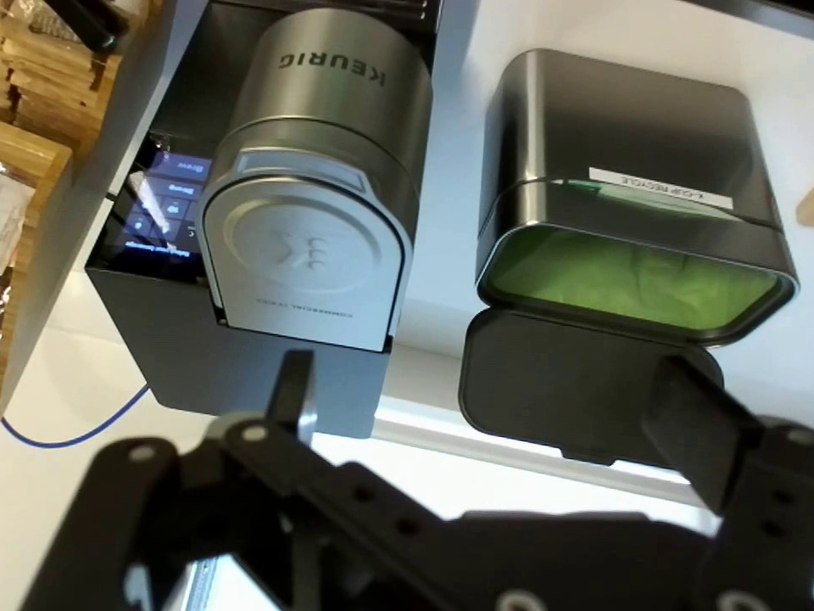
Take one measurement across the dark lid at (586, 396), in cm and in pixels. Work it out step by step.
True size ≈ 11.5 cm
Opposite edges: (575, 458), (599, 330)
Size in the image = √((599 − 575)² + (458 − 330)²) = 130 px
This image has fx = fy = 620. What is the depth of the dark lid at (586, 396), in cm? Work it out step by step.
Depth = focal length × true size ÷ size in the image = 620 × 11.5 ÷ 130 = 54.8 cm
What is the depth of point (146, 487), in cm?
9.8
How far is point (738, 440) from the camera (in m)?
0.12
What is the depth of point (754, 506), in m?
0.09
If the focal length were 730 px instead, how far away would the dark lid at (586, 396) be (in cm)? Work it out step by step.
Depth = focal length × true size ÷ size in the image = 730 × 11.5 ÷ 130 = 64.6 cm
